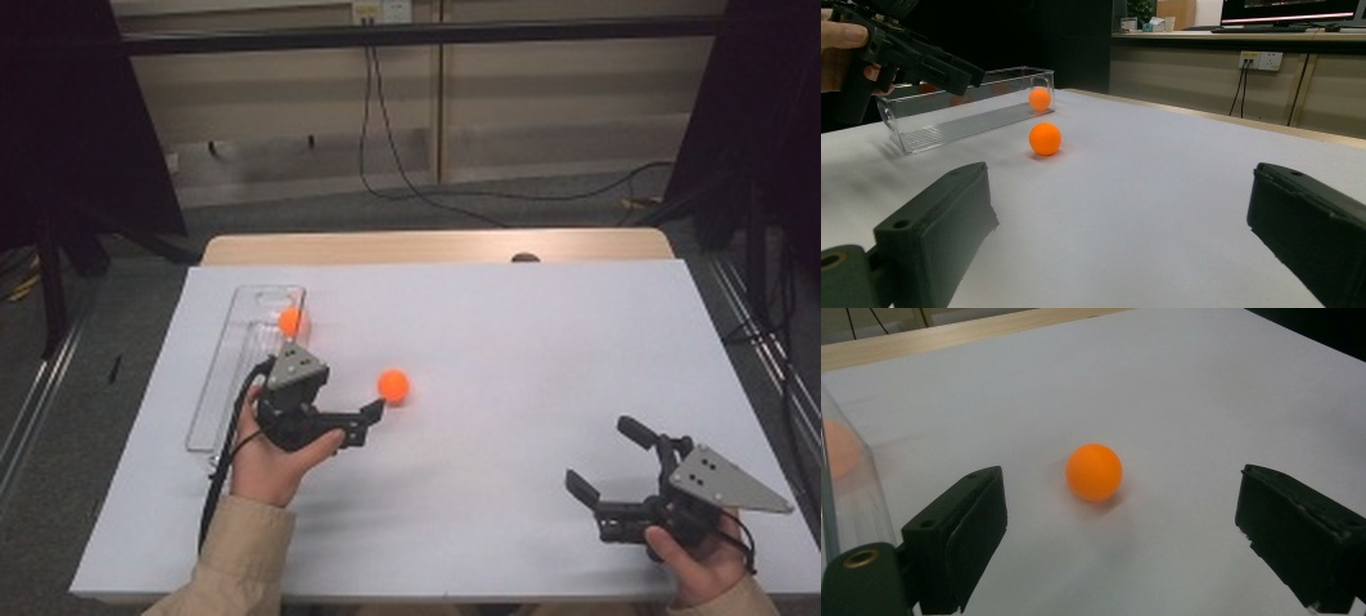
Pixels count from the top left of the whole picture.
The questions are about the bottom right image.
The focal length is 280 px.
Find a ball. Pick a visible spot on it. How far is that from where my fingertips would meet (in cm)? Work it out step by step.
Where the fingertips would meet: at (1117, 480), depth: about 11.4 cm
Ball: at (1094, 473), depth: about 18.2 cm
Forward = object depth - fingertip depth = 18.2 - 11.4 = 6.8 cm
Right of the fingertips: about -0.9 cm
Down from the fingertips: about -0.1 cm
Distance = sqrt(forward^2 + right^2 + down^2) = sqrt(6.8^2 + (-0.9)^2 + (-0.1)^2) = 6.9 cm
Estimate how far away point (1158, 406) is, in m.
0.29
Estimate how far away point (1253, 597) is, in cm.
17.2
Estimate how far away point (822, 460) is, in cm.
11.7
